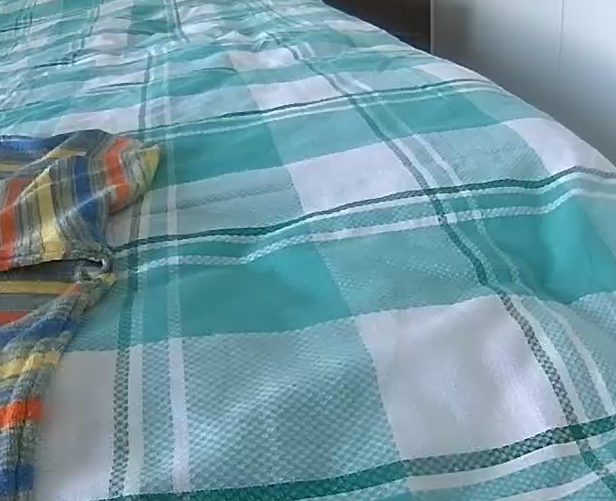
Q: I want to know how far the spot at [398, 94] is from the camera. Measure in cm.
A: Roughly 46.4 centimeters
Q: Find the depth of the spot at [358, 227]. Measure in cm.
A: Roughly 30.3 centimeters
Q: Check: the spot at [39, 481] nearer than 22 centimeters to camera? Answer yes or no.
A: Yes
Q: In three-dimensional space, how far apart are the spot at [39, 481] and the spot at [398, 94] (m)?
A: Roughly 0.405 meters
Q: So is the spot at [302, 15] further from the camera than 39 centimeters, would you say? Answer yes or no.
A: Yes
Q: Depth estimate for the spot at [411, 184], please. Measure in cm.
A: Roughly 33.7 centimeters
